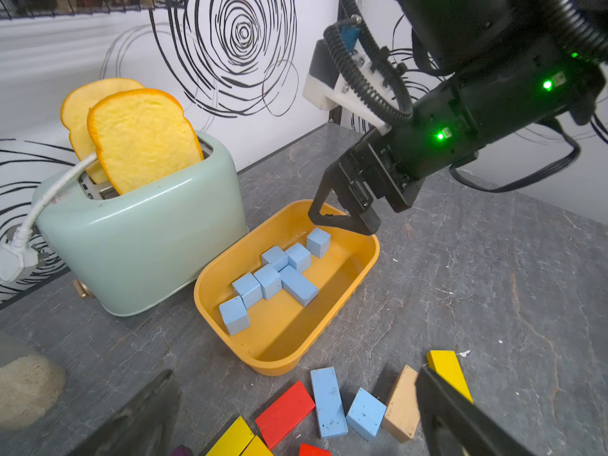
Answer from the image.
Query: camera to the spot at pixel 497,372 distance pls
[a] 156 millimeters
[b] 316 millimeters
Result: b
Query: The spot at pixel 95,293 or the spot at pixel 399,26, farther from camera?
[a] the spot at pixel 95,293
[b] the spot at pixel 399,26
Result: b
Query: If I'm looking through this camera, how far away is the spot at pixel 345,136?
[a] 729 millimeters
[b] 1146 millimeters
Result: a
